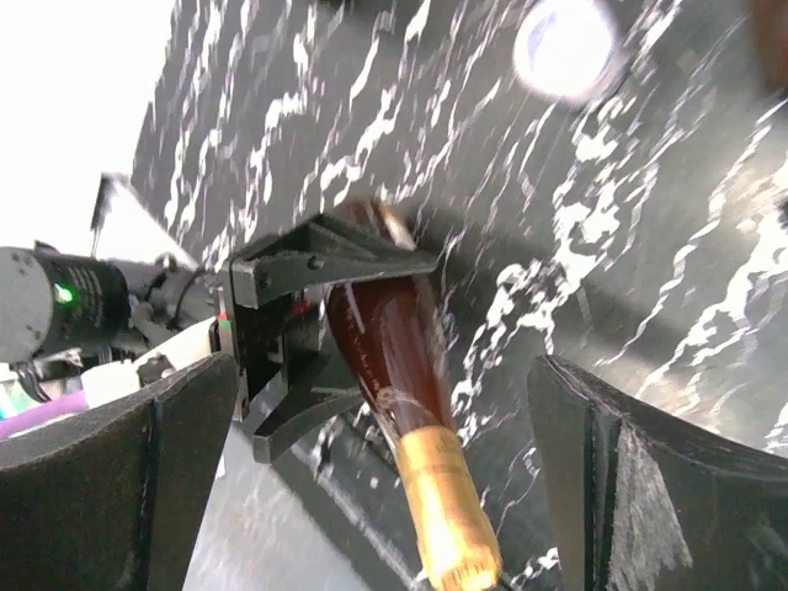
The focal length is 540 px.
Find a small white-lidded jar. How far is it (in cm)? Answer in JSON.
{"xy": [571, 60], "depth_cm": 32.7}
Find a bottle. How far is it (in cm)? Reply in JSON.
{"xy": [382, 313], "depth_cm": 29.8}
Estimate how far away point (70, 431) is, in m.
0.089
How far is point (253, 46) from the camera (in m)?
0.574
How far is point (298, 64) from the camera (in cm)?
53.4
